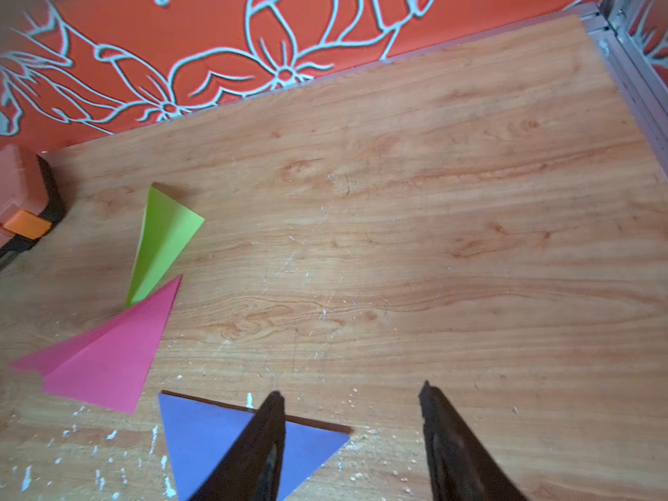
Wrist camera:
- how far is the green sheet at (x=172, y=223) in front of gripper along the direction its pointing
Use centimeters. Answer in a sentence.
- The approach depth from the fingertips to the green sheet at (x=172, y=223) is about 29.5 centimeters.
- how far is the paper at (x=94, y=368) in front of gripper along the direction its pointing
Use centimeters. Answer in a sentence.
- The approach depth from the fingertips to the paper at (x=94, y=368) is about 16.4 centimeters.
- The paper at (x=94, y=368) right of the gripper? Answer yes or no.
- No
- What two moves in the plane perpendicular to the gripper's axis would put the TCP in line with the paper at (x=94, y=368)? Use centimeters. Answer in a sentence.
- In gripper coordinates, pointing the fingers straight at the paper at (x=94, y=368) calls for a shift of 30.1 centimeters to the left and 17.3 centimeters down.
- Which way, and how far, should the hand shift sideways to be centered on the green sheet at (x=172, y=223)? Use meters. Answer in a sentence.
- Lining my fingers up with the green sheet at (x=172, y=223) takes a sideways move of 0.256 meters to the left.
